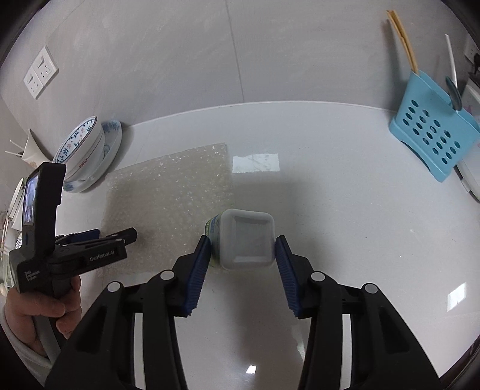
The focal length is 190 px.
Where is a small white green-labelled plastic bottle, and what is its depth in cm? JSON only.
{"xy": [246, 240], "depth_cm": 10.4}
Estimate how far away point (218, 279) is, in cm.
18.2
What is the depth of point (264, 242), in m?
0.11
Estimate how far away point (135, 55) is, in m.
0.21
